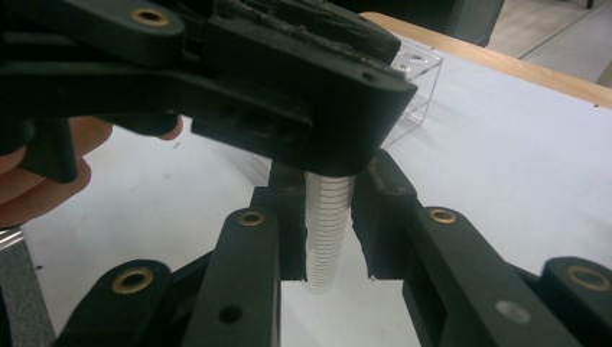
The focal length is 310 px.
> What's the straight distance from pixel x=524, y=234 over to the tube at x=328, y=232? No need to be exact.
189 millimetres
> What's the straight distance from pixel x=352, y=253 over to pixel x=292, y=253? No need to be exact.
135 millimetres
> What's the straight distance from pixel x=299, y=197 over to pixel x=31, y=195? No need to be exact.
84 millimetres
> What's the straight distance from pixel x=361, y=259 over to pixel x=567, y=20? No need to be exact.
3127 millimetres
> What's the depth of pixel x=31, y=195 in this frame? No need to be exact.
97 millimetres
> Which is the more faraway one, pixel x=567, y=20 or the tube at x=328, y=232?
pixel x=567, y=20
